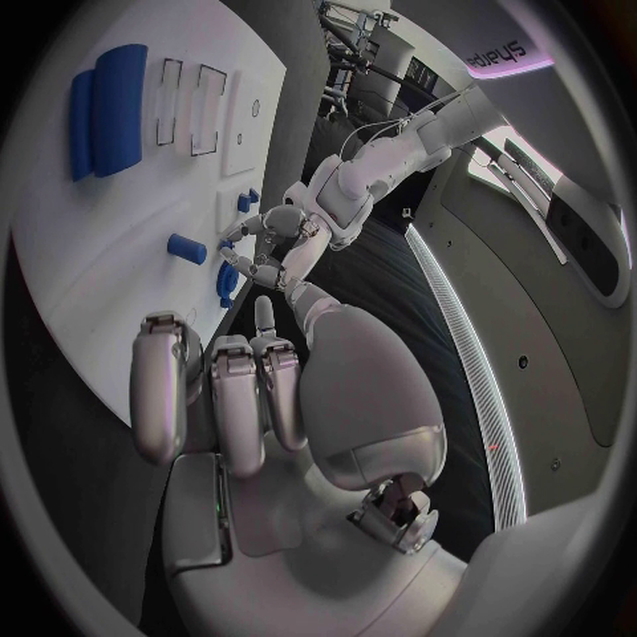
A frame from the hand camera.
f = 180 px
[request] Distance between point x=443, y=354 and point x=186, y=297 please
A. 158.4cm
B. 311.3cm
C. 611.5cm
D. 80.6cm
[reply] A
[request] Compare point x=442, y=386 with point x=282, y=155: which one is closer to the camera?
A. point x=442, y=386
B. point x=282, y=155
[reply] B
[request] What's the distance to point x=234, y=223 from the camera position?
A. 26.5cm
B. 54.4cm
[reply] A
